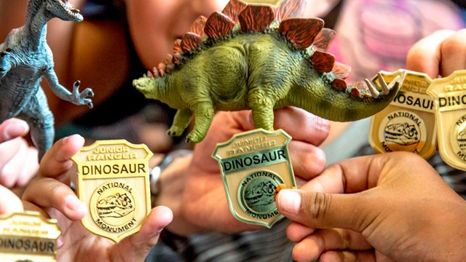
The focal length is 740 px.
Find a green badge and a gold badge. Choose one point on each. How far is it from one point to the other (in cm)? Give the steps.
Green badge: at (255, 174), depth: about 45.3 cm
Gold badge: at (113, 187), depth: about 45.3 cm
Gap in the image plane: about 8.7 cm
Depth gap = 45.3 - 45.3 = 0.0 cm
Straight-line distance = sqrt(gap in the image plane^2 + depth gap^2) = sqrt(8.7^2 + 0.0^2) = 8.7 cm
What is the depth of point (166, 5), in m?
0.536
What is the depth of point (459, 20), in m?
0.609
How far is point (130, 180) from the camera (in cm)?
45.2
